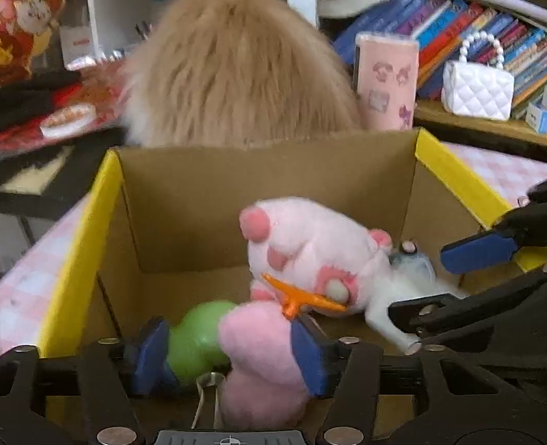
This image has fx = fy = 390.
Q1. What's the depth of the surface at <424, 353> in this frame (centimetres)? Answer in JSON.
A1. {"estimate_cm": 9.2}

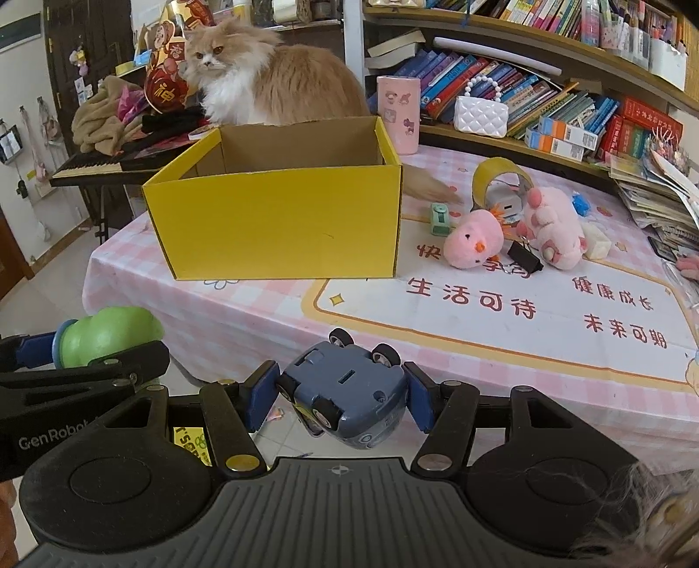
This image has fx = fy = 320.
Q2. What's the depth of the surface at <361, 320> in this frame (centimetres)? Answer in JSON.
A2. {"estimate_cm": 28.4}

